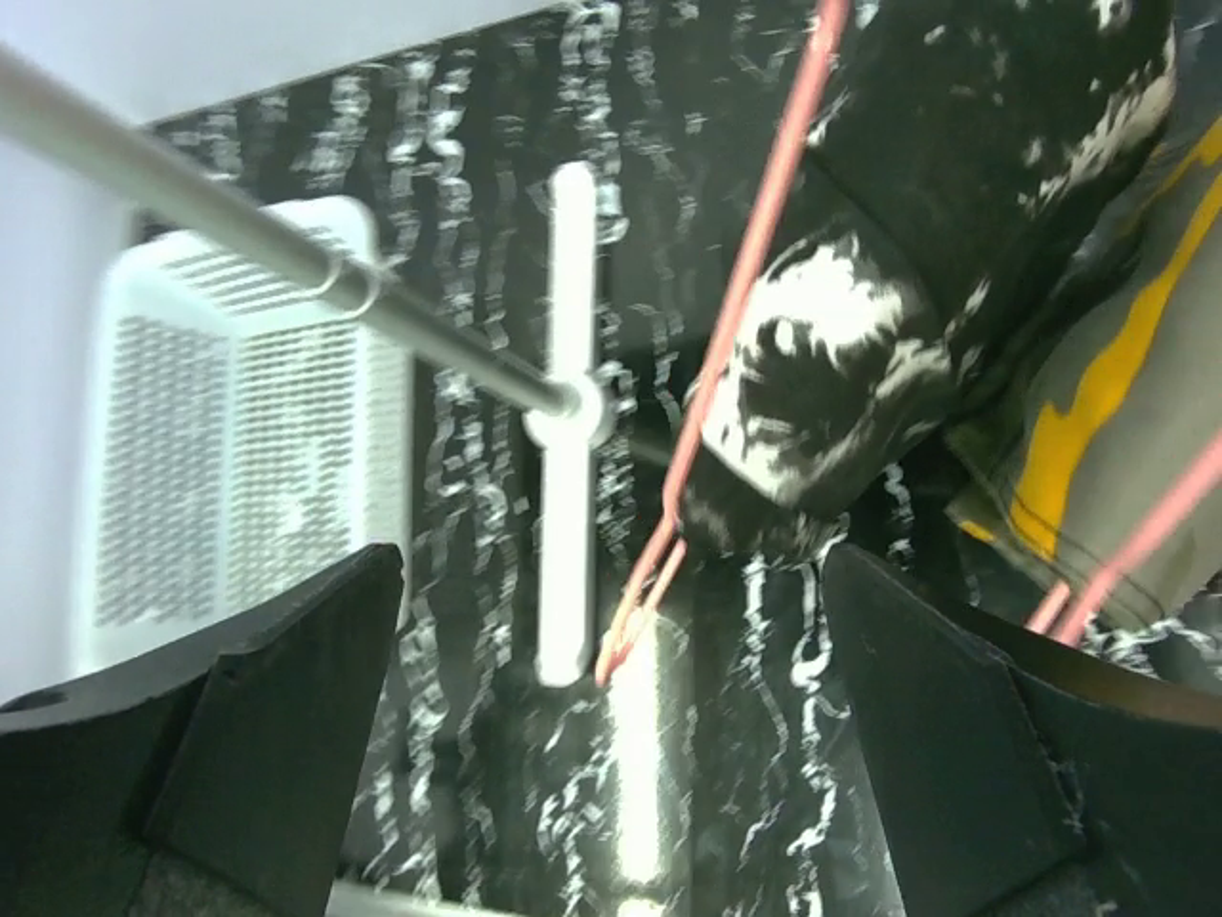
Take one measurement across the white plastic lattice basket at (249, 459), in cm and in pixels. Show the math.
True size ≈ 24.8 cm
Edges: (89, 448), (406, 475)
Size in pixels = √((406 − 89)² + (475 − 448)²) = 318 px
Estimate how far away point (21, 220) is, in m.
0.74
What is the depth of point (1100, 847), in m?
0.07
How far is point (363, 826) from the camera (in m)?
0.57
